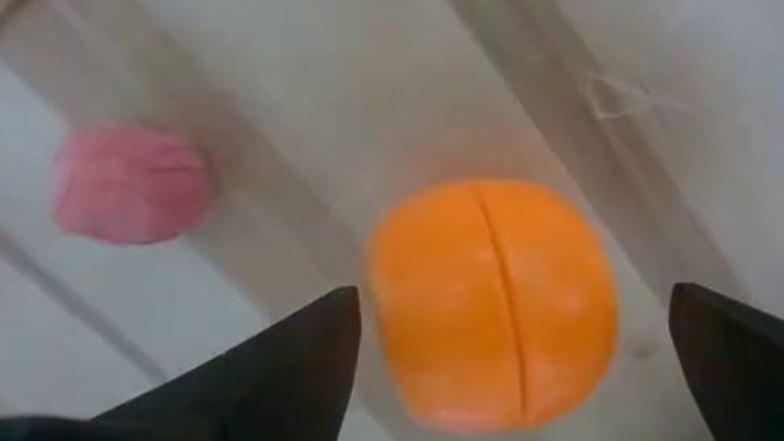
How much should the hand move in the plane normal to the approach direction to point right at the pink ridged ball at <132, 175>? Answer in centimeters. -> Aligning the claw with the pink ridged ball at <132, 175> in the gripper's own frame takes 8.1cm to the left and 2.5cm up.
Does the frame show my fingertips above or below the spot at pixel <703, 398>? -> The fingertips appear above the spot at pixel <703, 398> in the frame.
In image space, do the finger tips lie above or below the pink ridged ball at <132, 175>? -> In the 2D image, the finger tips are below the pink ridged ball at <132, 175>.
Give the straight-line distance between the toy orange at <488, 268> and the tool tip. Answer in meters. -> The straight-line distance between the gripper tips and the toy orange at <488, 268> is 0.019m.
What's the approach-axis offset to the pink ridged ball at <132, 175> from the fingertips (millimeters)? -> For the fingertips to be even with the pink ridged ball at <132, 175>, the arm must advance 10mm.
